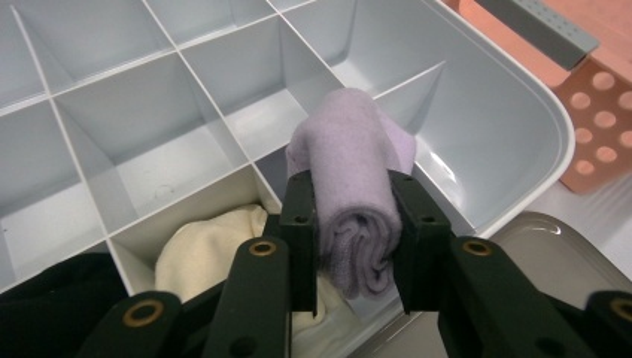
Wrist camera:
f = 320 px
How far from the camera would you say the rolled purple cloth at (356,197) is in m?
Around 0.084 m.
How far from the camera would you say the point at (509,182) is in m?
Around 0.166 m.
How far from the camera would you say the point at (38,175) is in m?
Around 0.172 m.
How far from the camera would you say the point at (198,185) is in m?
Around 0.191 m.
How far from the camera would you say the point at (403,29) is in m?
Around 0.192 m.
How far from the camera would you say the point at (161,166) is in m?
Around 0.196 m.
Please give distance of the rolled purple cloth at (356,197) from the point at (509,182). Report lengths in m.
Around 0.121 m.
